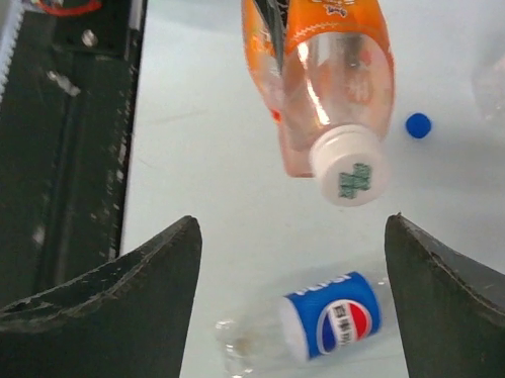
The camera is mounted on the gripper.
Which of the Pepsi bottle at (290, 331) or the white cap at (350, 167) could a straight wire from the camera reach using the shorter length? Answer: The white cap.
Suppose the white cap at (350, 167) and the Pepsi bottle at (290, 331) were shifted, keeping their distances from the camera, so it looked straight through both. Which would be at the back, the white cap at (350, 167) or the Pepsi bottle at (290, 331)? Answer: The Pepsi bottle.
